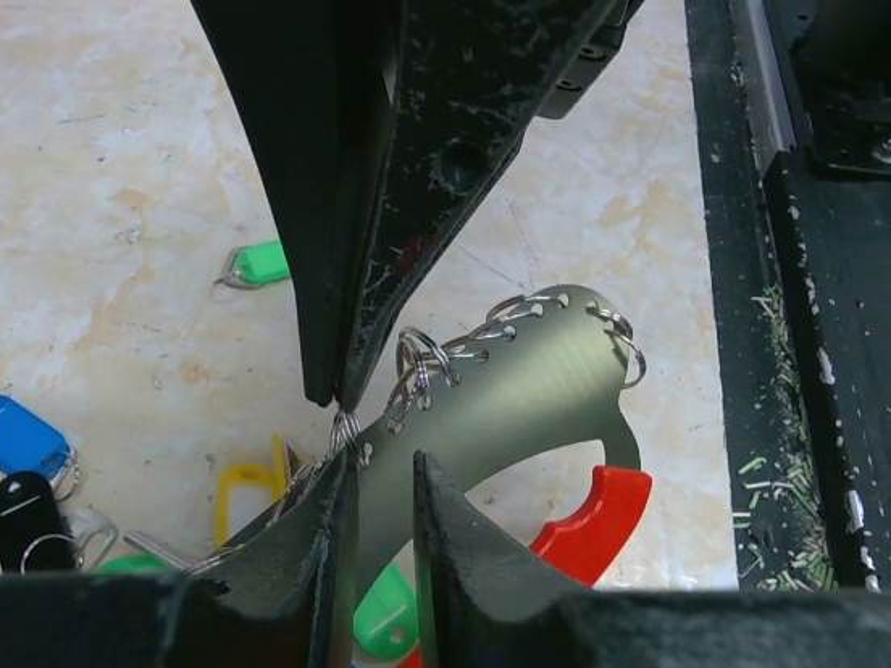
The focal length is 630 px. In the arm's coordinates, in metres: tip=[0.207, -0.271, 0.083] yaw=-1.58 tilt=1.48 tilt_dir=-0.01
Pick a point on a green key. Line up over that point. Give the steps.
Green key: at (386, 613)
Spot straight below the gripper: (389, 499)
Offset right in the picture ≈ -0.003 m
Offset up in the picture ≈ -0.018 m
Picture right, in the arm's axes = (cos(yaw), sin(yaw)) = (cos(-1.58), sin(-1.58)) = (-0.009, -1.000)
Picture up, in the arm's axes = (-sin(yaw), cos(yaw)) = (1.000, -0.009)
Move = offset right * picture right + offset up * picture up = -0.003 * (-0.009, -1.000) + (-0.018) * (1.000, -0.009) = (-0.018, 0.003) m
New position = tip + move = (0.207, -0.271) + (-0.018, 0.003) = (0.189, -0.268) m
Length of the move = sqrt((-0.018)^2 + 0.003^2) = 0.018 m
Lined up before the move (within 0.02 m)? 0.018 < 0.02, so yes
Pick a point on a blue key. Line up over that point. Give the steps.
Blue key: at (10, 436)
Spot straight below the gripper: (389, 499)
Offset right in the picture ≈ -0.140 m
Offset up in the picture ≈ 0.046 m
Picture right, in the arm's axes = (cos(yaw), sin(yaw)) = (cos(-1.58), sin(-1.58)) = (-0.009, -1.000)
Picture up, in the arm's axes = (-sin(yaw), cos(yaw)) = (1.000, -0.009)
Move = offset right * picture right + offset up * picture up = -0.140 * (-0.009, -1.000) + 0.046 * (1.000, -0.009) = (0.047, 0.140) m
New position = tip + move = (0.207, -0.271) + (0.047, 0.140) = (0.254, -0.131) m
Length of the move = sqrt(0.047^2 + 0.140^2) = 0.148 m
Lined up before the move (within 0.02 m)? 0.148 >= 0.02, so no
